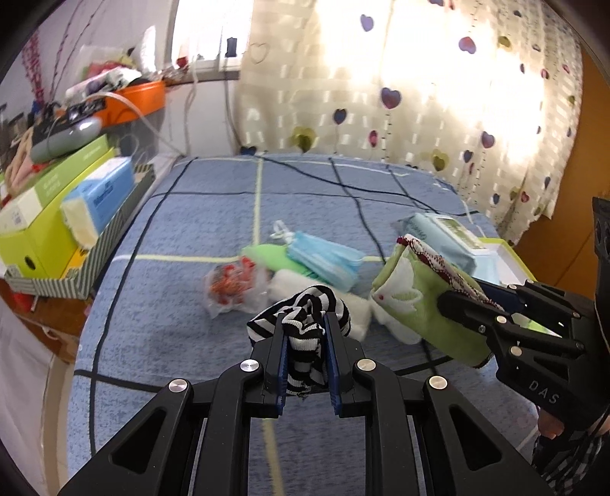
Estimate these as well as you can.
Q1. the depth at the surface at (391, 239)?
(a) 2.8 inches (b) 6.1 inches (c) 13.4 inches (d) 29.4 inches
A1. (c)

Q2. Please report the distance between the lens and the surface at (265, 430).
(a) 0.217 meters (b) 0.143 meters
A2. (b)

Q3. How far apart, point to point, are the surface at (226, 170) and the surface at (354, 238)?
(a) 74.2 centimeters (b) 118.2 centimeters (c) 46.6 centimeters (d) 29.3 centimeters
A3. (d)

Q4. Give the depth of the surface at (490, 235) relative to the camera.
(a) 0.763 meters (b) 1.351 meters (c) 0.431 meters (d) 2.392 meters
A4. (c)

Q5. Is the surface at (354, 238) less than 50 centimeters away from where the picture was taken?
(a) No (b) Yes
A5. (b)

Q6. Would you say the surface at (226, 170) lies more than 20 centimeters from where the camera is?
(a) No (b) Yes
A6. (b)

